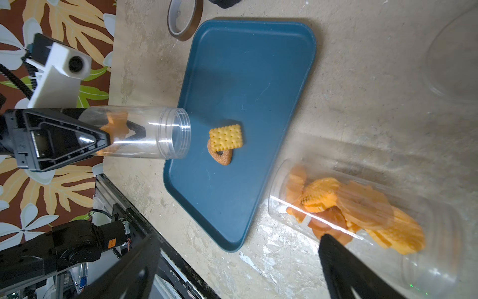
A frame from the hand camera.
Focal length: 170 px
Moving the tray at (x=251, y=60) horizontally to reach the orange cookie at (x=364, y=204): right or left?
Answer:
right
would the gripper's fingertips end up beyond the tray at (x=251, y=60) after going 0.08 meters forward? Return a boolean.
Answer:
false
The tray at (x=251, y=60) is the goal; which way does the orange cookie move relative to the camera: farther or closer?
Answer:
farther
